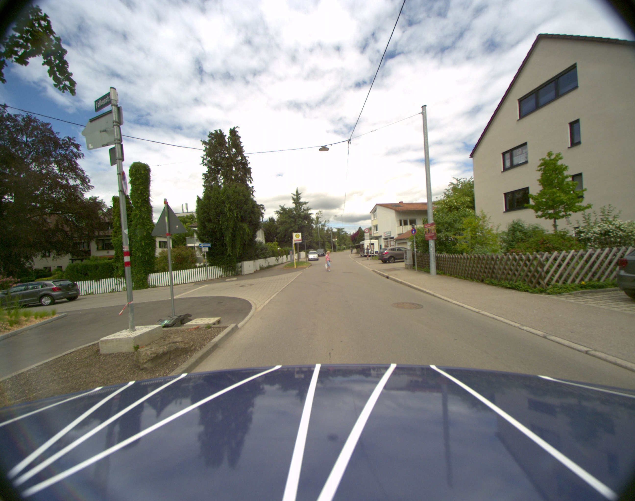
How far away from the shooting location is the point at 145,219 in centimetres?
1596

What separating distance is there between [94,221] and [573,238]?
40006 mm

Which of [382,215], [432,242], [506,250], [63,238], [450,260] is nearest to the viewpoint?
[506,250]

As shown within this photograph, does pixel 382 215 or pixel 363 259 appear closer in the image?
pixel 363 259

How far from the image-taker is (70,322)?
7787mm

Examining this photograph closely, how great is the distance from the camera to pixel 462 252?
10.1 m

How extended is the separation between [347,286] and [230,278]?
11.5 meters

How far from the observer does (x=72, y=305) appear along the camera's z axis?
502 inches

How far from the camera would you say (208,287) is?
590 inches

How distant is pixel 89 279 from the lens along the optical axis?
1573cm

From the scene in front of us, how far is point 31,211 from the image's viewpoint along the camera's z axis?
24.8 meters

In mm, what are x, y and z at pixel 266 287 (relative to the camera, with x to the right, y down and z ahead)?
(-2771, 1842, 11856)

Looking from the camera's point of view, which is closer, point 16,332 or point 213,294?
point 16,332

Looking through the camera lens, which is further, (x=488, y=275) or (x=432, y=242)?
(x=432, y=242)

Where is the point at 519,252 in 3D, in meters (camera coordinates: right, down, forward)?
(6.68, -0.01, 7.43)

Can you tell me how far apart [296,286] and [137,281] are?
12735 millimetres

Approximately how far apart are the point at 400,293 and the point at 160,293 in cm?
1393

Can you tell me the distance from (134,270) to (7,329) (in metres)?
11.2

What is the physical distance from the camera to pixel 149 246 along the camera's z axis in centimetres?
1607

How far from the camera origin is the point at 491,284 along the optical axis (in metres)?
7.84

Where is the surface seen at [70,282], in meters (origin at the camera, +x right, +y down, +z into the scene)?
(-15.40, 1.84, 13.84)

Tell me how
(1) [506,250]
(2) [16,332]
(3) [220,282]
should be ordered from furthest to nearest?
(3) [220,282] → (1) [506,250] → (2) [16,332]

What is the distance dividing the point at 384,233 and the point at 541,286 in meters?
36.8
